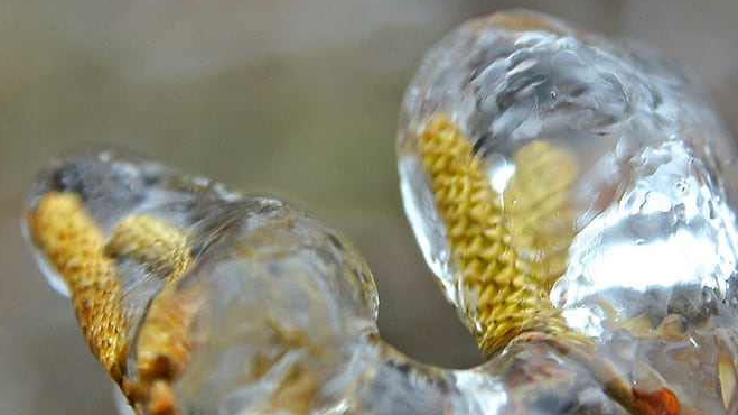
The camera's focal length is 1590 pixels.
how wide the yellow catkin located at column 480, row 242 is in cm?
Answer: 0.5
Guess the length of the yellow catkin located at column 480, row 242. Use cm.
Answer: 2.0
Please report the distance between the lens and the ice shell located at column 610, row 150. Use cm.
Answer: 13.5
